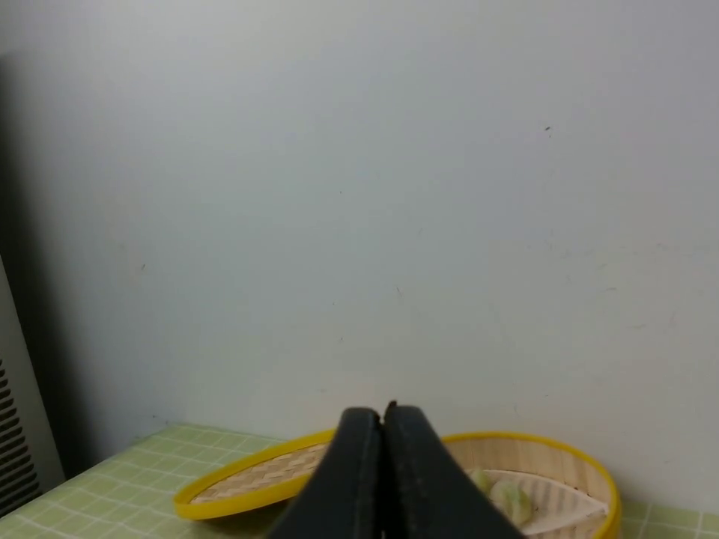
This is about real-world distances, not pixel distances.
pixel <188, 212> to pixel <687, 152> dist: 0.67m.
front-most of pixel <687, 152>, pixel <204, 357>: Pixel <687, 152>.
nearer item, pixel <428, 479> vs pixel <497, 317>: Pixel <428, 479>.
